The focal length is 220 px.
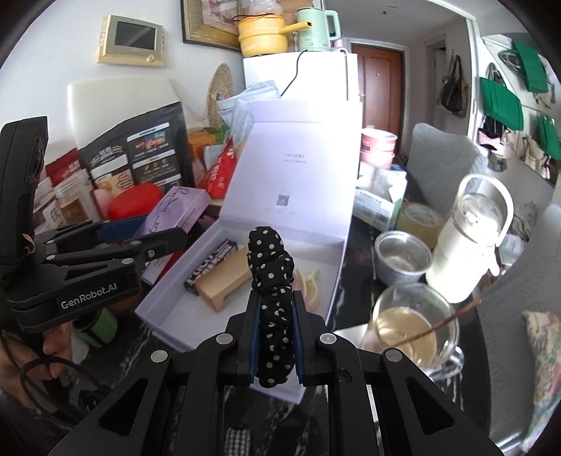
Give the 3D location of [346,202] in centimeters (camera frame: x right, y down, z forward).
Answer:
(11.0, -5.6, 31.9)

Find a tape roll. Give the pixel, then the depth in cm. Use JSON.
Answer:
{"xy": [421, 219], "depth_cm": 36.9}

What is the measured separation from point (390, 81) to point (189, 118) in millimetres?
3655

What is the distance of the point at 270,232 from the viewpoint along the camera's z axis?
139mm

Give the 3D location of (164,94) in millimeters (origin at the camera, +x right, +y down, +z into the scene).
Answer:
(-329, -428, 472)

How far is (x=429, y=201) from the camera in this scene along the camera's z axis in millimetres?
525

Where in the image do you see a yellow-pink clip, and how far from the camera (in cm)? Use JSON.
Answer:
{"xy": [309, 281], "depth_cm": 29.8}

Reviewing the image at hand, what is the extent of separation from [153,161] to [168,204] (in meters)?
0.237

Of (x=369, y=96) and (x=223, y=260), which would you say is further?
(x=369, y=96)

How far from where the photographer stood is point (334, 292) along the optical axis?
0.240 meters

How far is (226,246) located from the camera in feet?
1.220

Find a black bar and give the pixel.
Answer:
(210, 261)

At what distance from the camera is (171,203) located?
0.175 metres

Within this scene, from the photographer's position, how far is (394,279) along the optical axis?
0.277 m

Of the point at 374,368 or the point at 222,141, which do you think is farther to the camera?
the point at 222,141

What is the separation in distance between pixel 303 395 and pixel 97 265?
229mm

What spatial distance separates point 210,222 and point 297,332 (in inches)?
14.89

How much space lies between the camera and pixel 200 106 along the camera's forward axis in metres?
0.636

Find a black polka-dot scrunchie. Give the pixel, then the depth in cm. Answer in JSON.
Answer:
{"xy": [271, 281], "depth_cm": 11.6}

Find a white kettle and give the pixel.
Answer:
(470, 239)

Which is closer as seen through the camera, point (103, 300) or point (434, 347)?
point (103, 300)

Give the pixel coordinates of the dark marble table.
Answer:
(470, 403)

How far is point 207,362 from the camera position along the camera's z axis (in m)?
0.062
